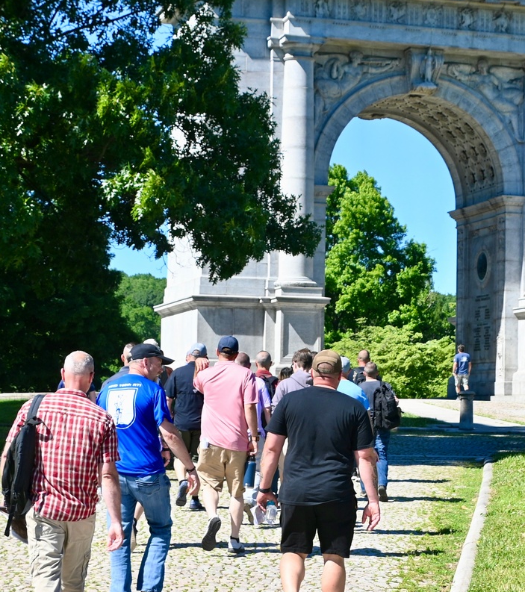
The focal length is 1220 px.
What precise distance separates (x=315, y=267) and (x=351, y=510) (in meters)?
25.1

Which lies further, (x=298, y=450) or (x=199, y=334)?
(x=199, y=334)

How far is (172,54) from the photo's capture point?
1993 cm

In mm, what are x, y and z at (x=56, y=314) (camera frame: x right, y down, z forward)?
(-7293, 659, 43107)

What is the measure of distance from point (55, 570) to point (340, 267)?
167ft

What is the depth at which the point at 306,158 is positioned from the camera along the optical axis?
31.9 metres

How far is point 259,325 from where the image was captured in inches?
1256

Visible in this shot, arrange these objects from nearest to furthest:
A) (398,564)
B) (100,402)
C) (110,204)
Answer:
(100,402) < (398,564) < (110,204)

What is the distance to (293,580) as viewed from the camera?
7.50 metres

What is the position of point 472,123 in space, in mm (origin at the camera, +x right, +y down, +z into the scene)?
(6044, -4969, 34894)

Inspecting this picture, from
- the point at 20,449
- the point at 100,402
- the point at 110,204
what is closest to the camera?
the point at 20,449

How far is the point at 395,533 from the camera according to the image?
12371 mm

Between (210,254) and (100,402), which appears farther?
(210,254)

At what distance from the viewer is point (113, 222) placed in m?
20.9

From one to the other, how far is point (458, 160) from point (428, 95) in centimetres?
433

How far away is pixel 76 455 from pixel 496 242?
29.3 meters

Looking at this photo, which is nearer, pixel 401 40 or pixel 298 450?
pixel 298 450

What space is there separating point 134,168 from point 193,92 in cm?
184

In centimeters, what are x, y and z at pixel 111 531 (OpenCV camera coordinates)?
(-89, 138, 720)

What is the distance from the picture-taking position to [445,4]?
3318 cm

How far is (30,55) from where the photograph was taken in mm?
19171

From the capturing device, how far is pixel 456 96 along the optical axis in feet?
112

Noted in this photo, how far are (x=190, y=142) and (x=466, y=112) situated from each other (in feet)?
49.7
